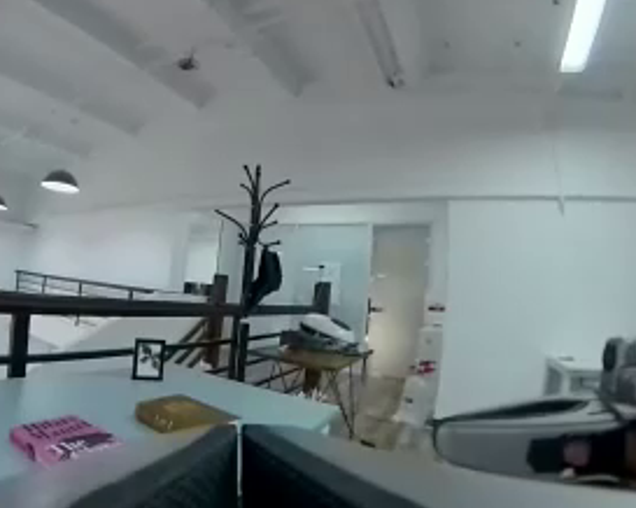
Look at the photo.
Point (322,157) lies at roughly 3.980 m from the camera.
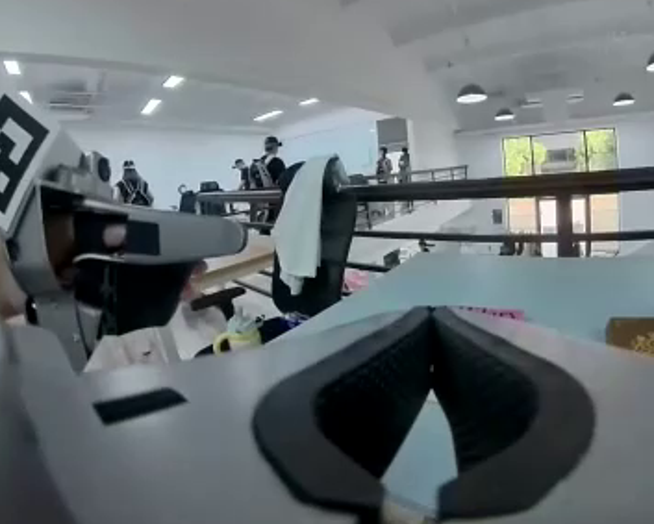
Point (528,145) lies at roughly 5.215 m from the camera.
